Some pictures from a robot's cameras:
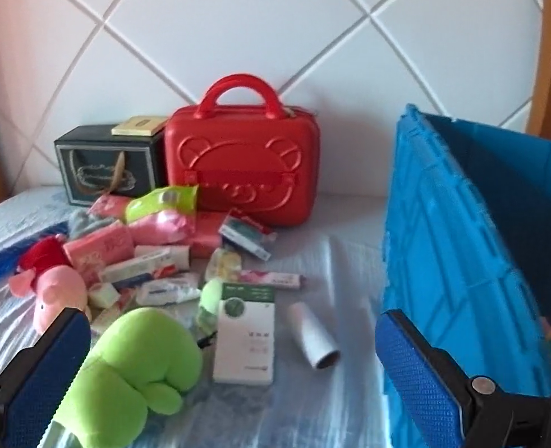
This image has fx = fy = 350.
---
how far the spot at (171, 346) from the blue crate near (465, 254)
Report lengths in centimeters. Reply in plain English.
The blue crate near (465, 254) lies at a distance from the spot at (171, 346) of about 32.5 centimeters.

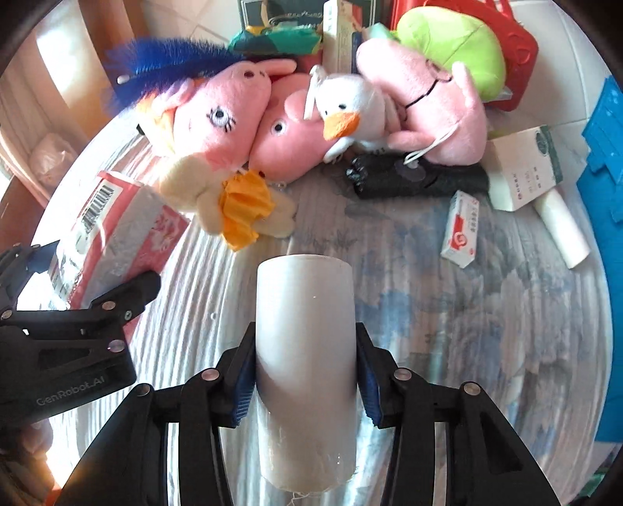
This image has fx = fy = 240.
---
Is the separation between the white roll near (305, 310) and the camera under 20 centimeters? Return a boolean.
true

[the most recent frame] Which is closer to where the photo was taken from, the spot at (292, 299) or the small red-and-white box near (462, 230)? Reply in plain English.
Of the spot at (292, 299) and the small red-and-white box near (462, 230), the shallower in depth is the spot at (292, 299).

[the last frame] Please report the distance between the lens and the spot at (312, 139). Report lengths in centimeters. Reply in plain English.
The distance between the lens and the spot at (312, 139) is 18.1 centimeters.

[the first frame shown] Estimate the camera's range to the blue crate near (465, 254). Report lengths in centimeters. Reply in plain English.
From where the picture was taken, the blue crate near (465, 254) is about 21.5 centimeters away.

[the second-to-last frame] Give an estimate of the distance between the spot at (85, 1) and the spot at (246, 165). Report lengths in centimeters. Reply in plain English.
In the real scene, the spot at (85, 1) and the spot at (246, 165) are separated by 55.2 centimeters, point to point.

